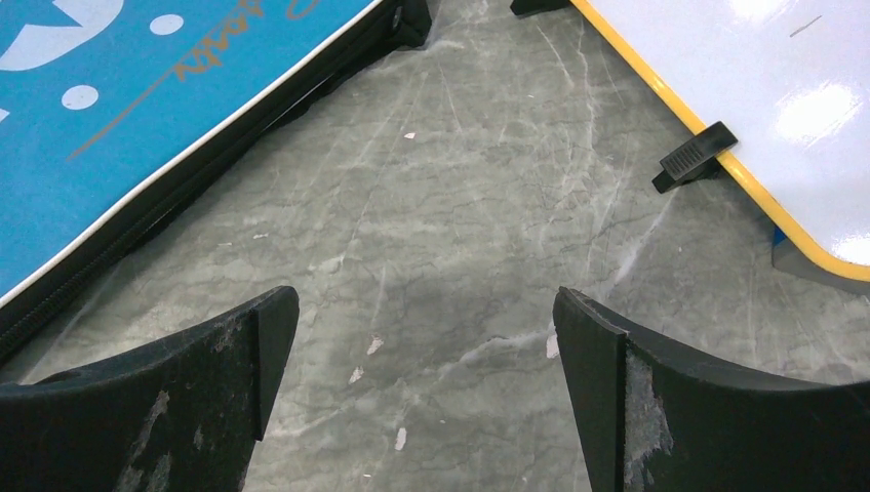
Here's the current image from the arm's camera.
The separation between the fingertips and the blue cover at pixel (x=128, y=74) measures 20.0 cm.
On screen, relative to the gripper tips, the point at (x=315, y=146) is higher.
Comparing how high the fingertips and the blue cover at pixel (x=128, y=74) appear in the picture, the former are lower.
